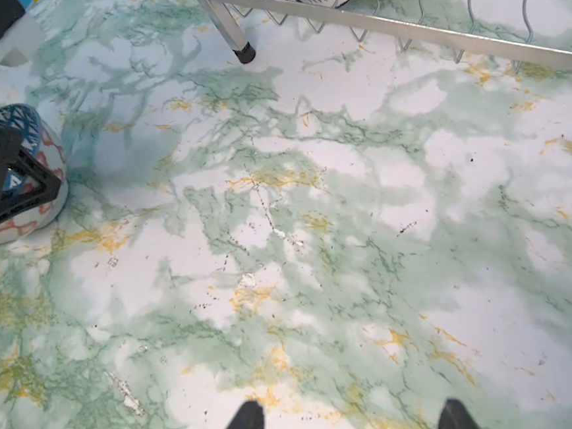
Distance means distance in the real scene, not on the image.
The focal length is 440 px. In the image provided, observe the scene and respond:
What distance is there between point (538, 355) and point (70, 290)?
1.069ft

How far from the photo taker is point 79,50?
0.483 m

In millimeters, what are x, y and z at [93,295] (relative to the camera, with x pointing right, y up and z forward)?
(-139, -54, 353)

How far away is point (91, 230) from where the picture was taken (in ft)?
1.241

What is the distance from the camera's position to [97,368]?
1.076ft

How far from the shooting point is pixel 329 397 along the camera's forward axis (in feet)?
0.855

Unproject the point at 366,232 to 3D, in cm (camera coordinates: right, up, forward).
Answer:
(5.5, -1.0, 28.7)

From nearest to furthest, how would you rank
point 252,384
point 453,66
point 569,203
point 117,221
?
point 569,203 < point 252,384 < point 453,66 < point 117,221

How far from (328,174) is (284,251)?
0.059 m

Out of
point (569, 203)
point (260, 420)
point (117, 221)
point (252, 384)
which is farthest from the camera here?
point (117, 221)

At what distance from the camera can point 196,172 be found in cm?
36.0

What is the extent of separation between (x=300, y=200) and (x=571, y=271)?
17.3cm

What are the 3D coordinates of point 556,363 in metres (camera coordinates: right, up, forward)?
(0.142, -0.072, 0.221)

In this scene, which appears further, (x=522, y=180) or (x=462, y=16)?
(x=462, y=16)

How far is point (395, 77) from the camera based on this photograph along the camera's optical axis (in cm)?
32.1

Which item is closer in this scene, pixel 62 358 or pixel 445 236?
pixel 445 236

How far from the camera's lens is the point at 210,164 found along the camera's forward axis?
1.172ft

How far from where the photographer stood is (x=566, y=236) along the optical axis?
23.9 cm

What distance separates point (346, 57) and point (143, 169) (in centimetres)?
18.9

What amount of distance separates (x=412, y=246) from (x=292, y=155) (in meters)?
0.112

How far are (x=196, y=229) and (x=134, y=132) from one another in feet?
0.398

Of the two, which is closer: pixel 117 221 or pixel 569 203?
pixel 569 203

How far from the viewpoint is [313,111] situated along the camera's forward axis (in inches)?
13.33
